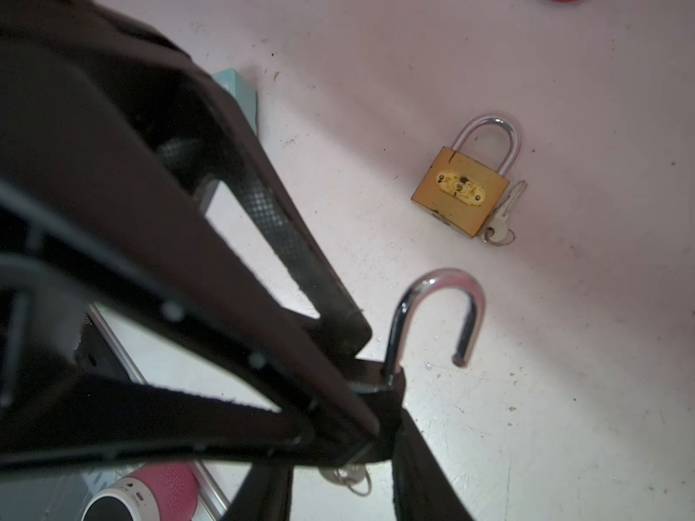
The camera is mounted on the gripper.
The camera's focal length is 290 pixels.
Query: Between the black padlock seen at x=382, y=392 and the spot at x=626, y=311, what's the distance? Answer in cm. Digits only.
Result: 18.3
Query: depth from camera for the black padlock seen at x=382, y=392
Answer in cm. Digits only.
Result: 7.9
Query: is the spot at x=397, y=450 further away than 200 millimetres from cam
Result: No.
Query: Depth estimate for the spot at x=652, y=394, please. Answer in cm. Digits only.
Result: 17.3
